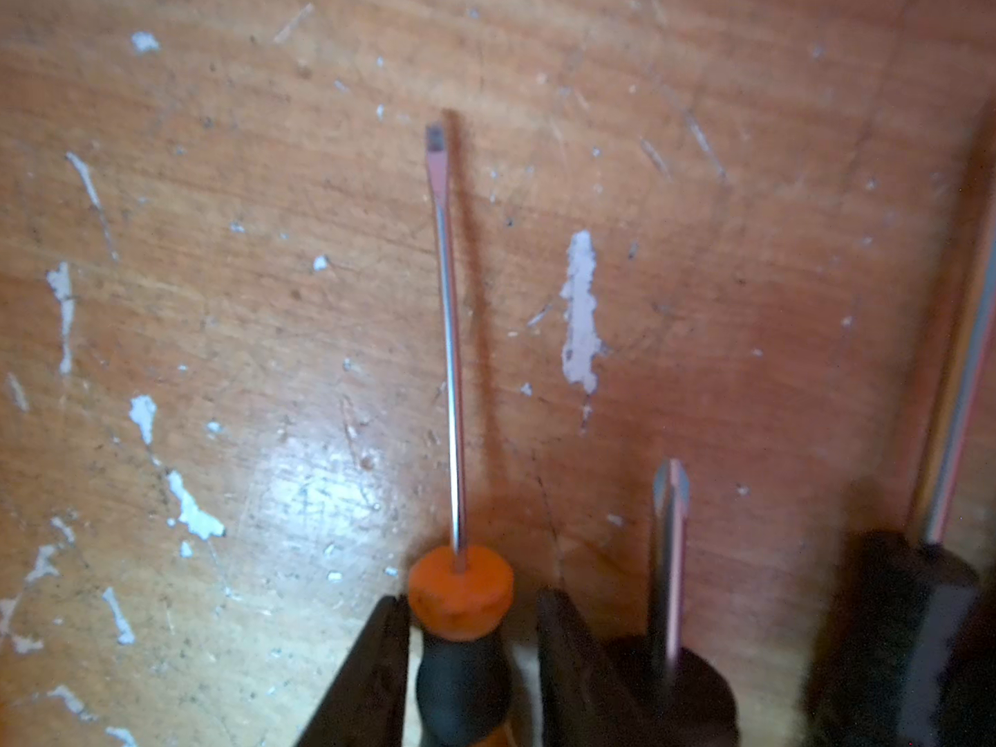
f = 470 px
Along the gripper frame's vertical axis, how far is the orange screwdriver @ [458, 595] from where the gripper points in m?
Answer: up 0.015 meters
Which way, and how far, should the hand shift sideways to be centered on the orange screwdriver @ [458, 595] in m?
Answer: left 0.003 meters
